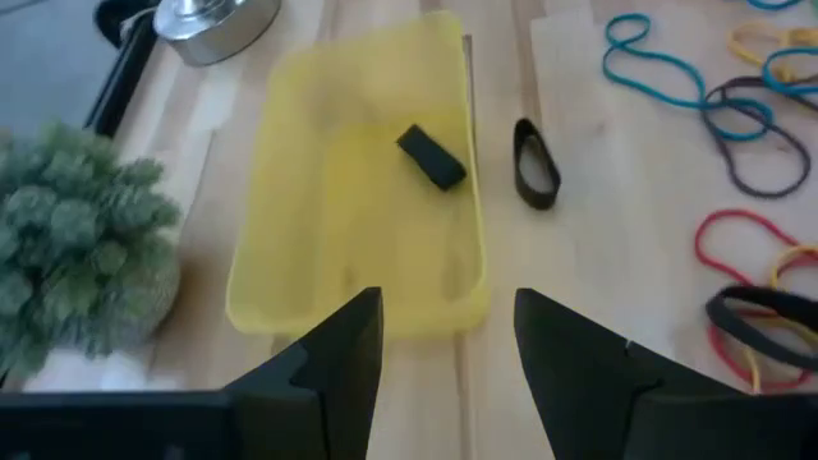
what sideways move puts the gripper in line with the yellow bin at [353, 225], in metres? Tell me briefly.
It comes to 0.050 m to the left.
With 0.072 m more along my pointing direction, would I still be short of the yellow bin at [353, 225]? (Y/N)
Y
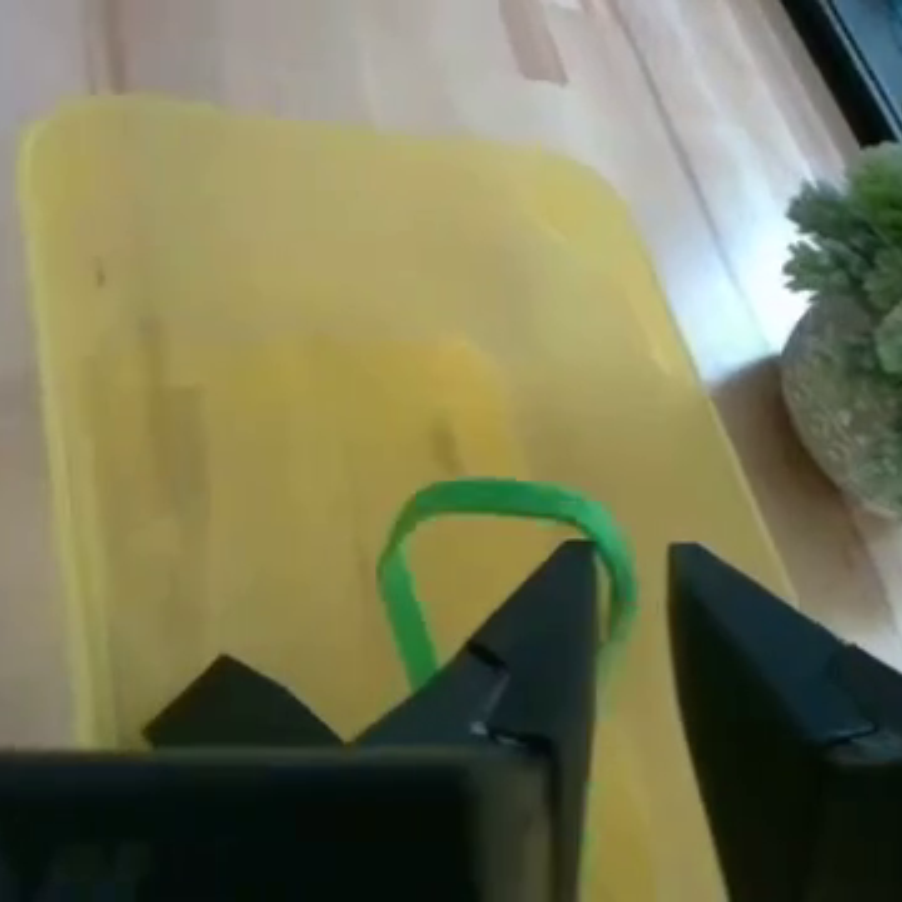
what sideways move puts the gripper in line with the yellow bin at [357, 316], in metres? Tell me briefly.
It comes to 0.068 m to the left.
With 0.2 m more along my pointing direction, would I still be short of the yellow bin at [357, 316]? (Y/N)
N
